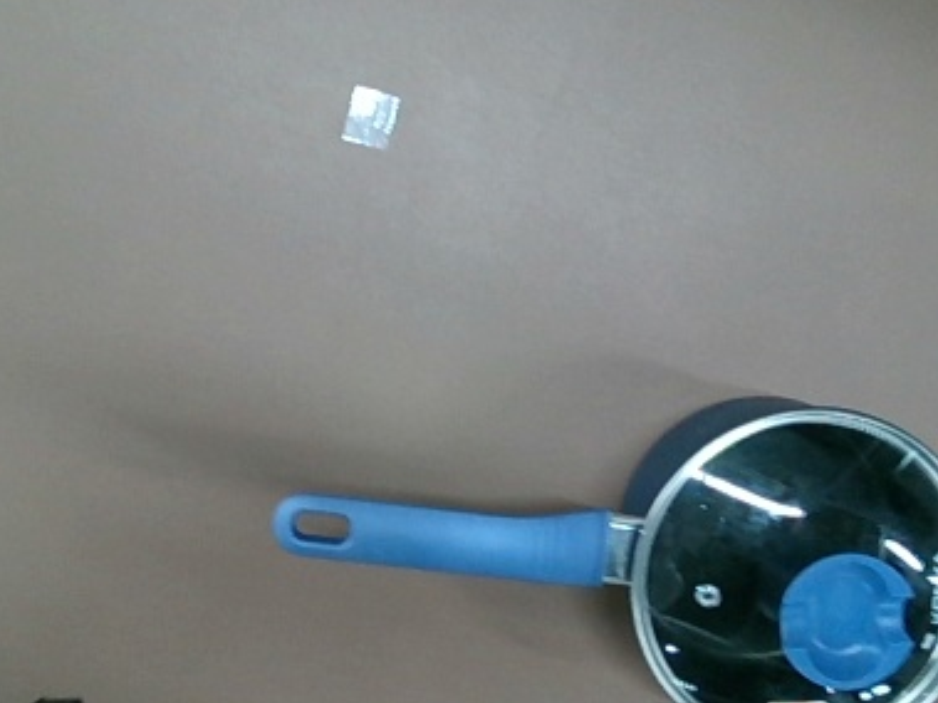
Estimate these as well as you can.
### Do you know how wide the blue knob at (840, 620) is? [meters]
About 0.05 m.

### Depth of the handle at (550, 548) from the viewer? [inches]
About 18 in.

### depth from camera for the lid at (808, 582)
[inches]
About 16 in.

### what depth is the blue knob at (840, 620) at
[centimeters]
About 42 cm.

